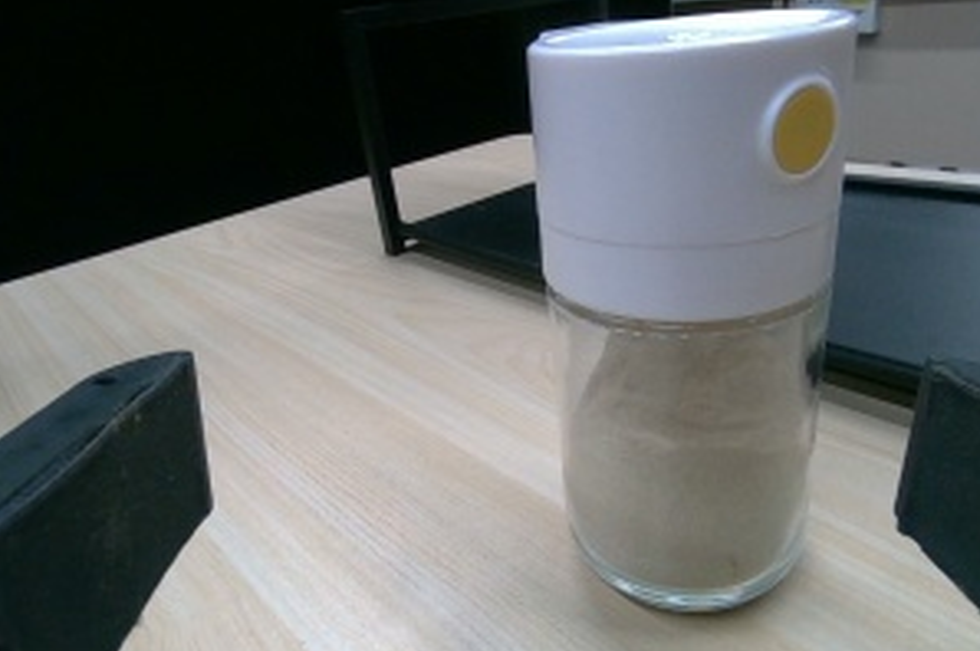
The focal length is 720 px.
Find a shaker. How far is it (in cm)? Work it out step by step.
Location: (682, 290)
Endpoints: (554, 310), (827, 310)
Apparent span = 827 - 554 = 273 px
Actual span ≈ 5.4 cm
Distance = focal length · actual span / apparent span = 720 · 5.4 / 273 = 14.2 cm
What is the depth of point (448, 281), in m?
0.377
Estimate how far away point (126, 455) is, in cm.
7.3
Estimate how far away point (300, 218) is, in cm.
52.6
